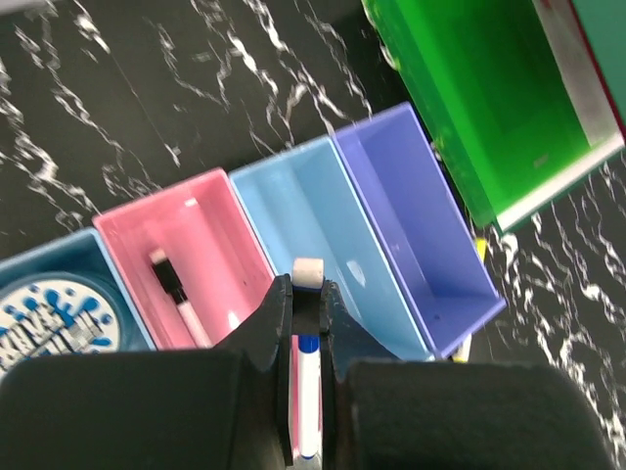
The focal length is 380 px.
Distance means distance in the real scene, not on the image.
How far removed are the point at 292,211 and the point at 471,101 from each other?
23.1cm

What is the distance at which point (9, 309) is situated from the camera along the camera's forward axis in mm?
175

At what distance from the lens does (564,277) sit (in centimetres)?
42.2

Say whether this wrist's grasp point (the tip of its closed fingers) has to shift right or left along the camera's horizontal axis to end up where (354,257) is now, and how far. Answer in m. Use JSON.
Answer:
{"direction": "right", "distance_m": 0.032}

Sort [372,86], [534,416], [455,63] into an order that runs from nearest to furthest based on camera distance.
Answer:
[534,416] < [372,86] < [455,63]

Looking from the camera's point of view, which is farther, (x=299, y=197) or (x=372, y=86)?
(x=372, y=86)

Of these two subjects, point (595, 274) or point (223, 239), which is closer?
point (223, 239)

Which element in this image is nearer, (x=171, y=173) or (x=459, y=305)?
(x=171, y=173)

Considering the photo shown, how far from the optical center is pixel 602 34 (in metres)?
0.277

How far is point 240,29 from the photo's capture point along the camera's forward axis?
31.1cm

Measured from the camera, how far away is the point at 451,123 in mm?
380

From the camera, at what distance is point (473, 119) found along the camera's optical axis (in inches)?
15.34

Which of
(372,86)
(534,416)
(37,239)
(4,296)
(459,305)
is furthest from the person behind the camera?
(372,86)

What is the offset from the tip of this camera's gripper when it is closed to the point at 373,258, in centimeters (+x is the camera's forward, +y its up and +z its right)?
(11.6, 0.5, 4.3)

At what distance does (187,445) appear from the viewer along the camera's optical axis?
4.0 centimetres

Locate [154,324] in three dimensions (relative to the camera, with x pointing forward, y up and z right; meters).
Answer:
(0.242, -0.055, -0.102)

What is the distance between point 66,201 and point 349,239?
0.644 ft

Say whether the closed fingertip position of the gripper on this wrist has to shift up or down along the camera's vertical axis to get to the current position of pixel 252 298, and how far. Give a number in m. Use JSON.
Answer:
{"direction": "down", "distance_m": 0.025}

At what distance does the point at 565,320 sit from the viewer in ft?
1.364

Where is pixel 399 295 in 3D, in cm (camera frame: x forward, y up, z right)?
(25.7, -3.8, 5.7)

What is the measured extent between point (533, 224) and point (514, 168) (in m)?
0.066

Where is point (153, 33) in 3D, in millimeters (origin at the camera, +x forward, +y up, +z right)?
(285, 155, -122)

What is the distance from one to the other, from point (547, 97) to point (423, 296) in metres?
0.282

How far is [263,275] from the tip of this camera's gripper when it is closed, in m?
0.095

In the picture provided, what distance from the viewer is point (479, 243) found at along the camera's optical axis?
1.221 ft

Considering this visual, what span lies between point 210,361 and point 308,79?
1.070ft

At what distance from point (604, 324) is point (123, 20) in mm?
569
